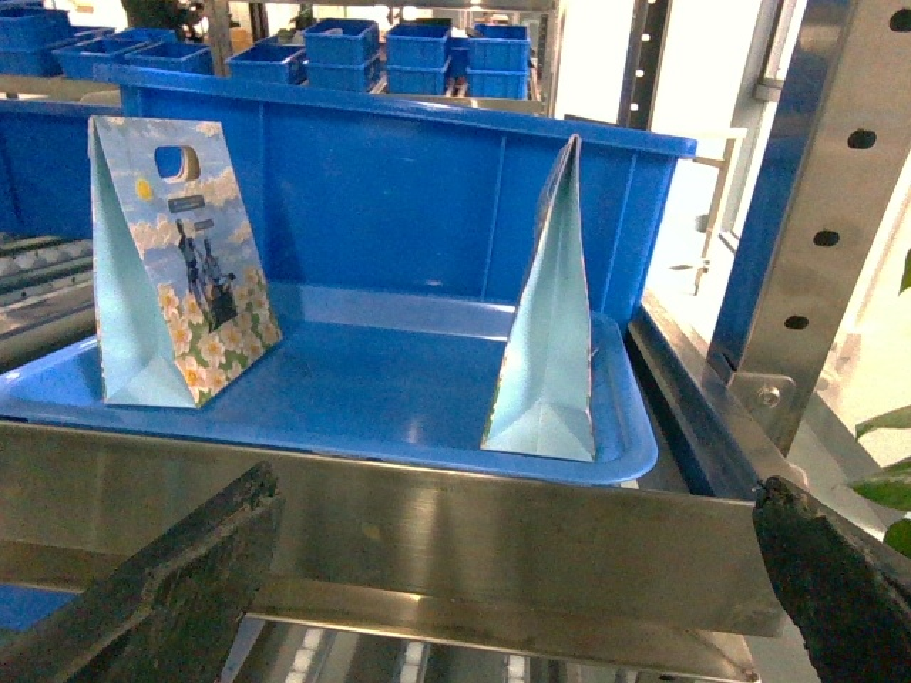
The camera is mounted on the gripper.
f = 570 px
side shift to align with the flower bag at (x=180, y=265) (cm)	18 left
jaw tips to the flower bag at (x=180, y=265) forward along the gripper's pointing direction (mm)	225
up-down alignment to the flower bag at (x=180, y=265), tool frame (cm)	5 down
